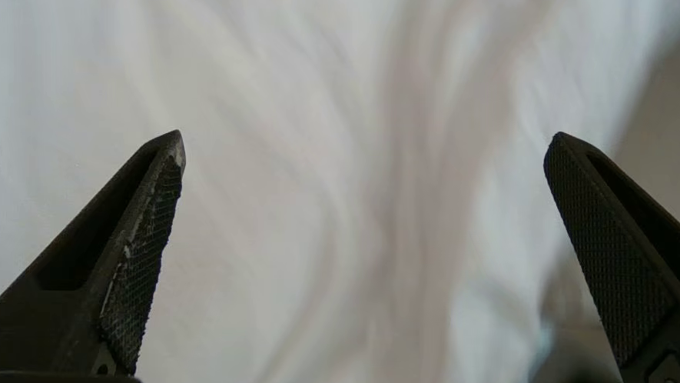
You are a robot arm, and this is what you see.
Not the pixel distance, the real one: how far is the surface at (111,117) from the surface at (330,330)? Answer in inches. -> 7 in
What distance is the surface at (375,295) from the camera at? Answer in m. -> 0.31 m
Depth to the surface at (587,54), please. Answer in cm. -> 40 cm
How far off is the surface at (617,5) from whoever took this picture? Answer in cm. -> 42 cm
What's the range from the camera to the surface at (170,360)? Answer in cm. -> 26 cm
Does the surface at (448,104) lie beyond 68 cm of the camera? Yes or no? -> No
